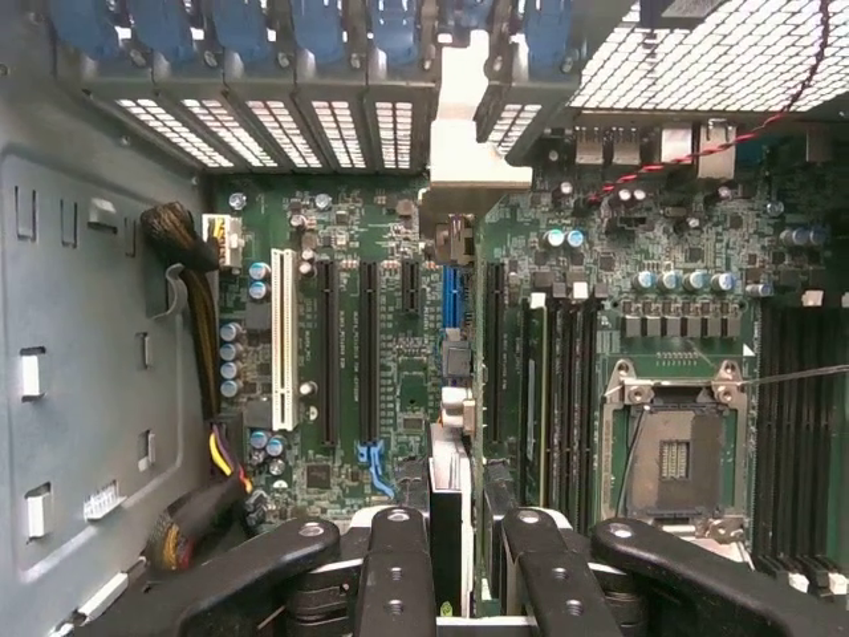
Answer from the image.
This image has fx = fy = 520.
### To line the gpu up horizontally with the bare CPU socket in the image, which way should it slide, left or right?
right

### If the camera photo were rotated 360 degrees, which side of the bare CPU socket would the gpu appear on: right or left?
left

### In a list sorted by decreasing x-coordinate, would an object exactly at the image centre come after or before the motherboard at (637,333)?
after

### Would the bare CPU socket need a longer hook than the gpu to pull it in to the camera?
yes

